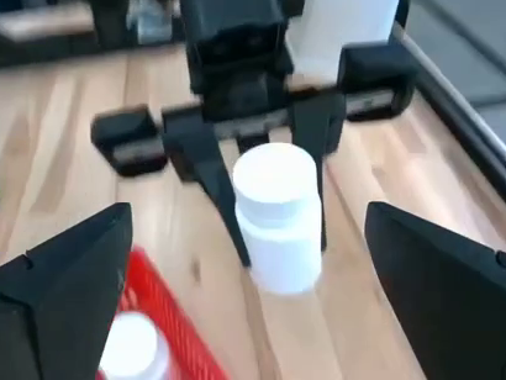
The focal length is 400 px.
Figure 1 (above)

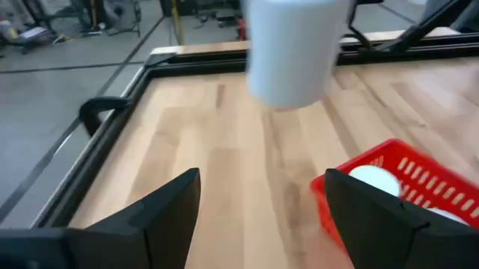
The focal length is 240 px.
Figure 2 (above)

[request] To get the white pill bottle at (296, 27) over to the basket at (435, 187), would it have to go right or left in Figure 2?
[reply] right
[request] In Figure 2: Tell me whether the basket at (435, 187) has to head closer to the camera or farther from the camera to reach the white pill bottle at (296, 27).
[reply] closer
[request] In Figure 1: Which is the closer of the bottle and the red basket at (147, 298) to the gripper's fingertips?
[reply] bottle
